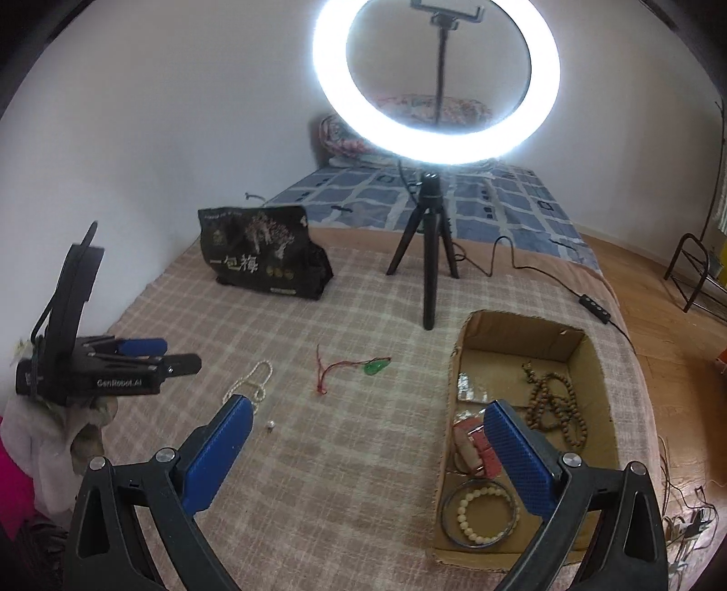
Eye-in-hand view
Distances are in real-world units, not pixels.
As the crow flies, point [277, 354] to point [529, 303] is 390 mm.
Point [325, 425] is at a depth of 281 mm.
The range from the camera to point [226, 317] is 413 mm.
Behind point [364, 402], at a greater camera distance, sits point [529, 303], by 99 mm.
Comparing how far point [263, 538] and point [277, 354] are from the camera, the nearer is point [263, 538].
